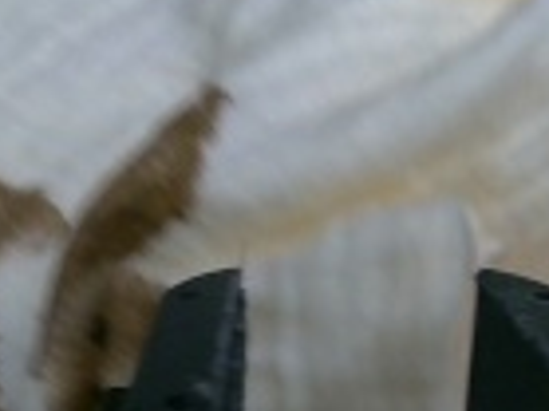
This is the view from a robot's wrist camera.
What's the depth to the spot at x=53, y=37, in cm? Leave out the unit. 19.8
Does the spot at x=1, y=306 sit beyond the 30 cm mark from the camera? nope
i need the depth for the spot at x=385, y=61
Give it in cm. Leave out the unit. 15.3
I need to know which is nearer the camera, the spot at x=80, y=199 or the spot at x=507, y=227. spot at x=507, y=227
